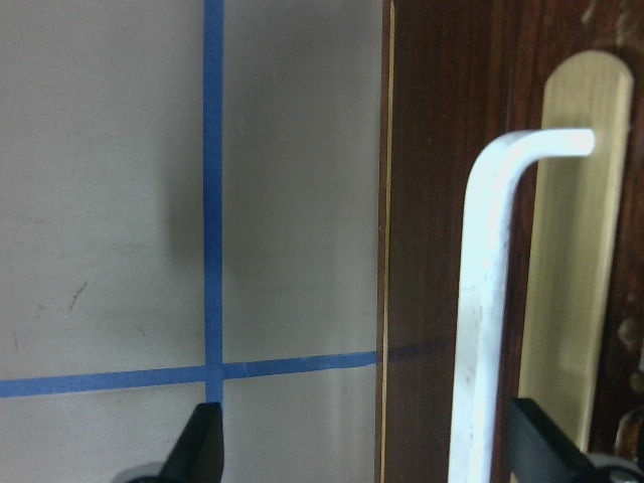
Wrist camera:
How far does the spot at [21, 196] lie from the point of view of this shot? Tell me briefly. Looks like 232 mm.
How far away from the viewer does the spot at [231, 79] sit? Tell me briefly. Maybe 248 mm.
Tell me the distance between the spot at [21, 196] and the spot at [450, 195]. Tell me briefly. roughly 208 mm
